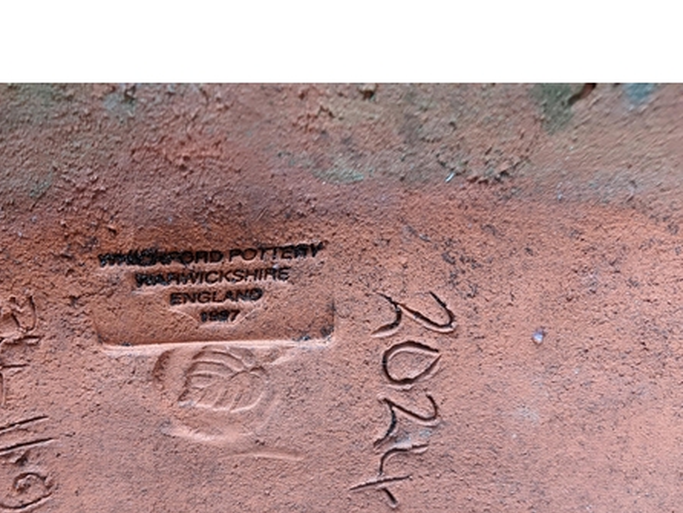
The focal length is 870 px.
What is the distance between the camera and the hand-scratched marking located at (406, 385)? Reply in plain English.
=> Looks like 0.166 m.
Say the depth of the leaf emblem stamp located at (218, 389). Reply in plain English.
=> It's 0.166 m away.
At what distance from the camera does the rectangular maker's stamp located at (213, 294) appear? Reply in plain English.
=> About 0.161 m.
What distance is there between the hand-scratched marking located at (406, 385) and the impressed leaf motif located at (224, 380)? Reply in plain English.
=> About 0.035 m.
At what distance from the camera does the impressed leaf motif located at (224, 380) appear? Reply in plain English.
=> 0.166 m or so.
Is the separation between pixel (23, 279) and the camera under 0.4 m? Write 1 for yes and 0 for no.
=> 1
